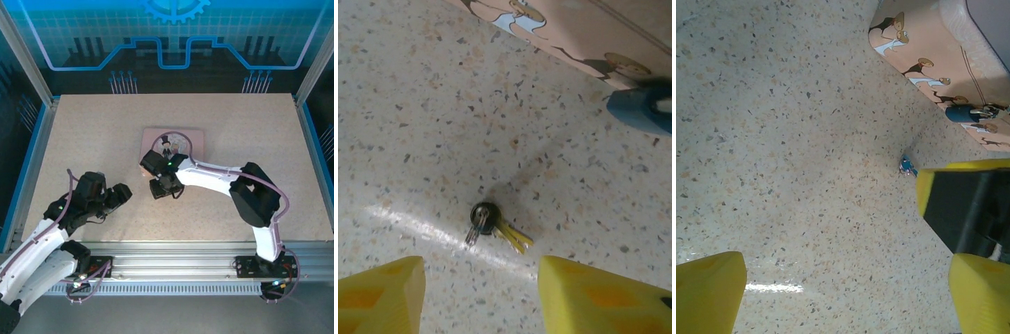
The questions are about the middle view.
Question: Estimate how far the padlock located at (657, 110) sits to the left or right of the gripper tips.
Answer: 4.7 centimeters to the right, more or less.

